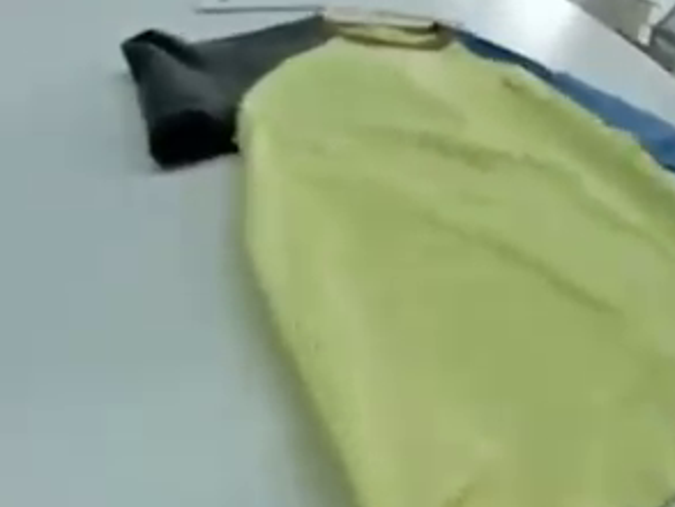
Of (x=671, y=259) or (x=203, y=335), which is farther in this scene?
(x=671, y=259)

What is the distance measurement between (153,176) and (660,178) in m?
0.33

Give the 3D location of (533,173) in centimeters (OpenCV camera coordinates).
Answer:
(11.6, -5.2, 27.7)

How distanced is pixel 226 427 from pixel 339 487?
4.3cm

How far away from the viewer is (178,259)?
204 millimetres

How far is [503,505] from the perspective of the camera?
0.14m

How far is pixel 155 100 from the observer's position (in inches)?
10.48

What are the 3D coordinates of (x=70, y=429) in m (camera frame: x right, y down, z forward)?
(-0.096, 0.056, 0.145)

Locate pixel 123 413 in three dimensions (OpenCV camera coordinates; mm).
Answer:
(-76, 52, 152)

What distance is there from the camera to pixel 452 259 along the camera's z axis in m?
0.21

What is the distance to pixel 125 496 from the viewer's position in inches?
5.20

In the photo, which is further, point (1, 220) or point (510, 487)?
point (1, 220)

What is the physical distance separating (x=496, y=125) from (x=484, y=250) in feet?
0.43

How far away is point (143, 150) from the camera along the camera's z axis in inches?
10.10

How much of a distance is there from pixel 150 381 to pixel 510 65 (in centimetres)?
38.7

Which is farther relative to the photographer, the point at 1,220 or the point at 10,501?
the point at 1,220

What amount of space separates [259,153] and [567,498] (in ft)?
0.67

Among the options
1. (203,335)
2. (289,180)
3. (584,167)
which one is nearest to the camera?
(203,335)

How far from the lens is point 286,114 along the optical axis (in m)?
0.27

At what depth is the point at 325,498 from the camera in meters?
0.14

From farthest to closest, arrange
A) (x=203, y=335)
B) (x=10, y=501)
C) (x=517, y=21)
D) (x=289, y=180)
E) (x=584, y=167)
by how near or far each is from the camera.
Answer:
(x=517, y=21)
(x=584, y=167)
(x=289, y=180)
(x=203, y=335)
(x=10, y=501)

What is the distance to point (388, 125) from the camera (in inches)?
10.91

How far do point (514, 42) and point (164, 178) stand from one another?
0.44 m
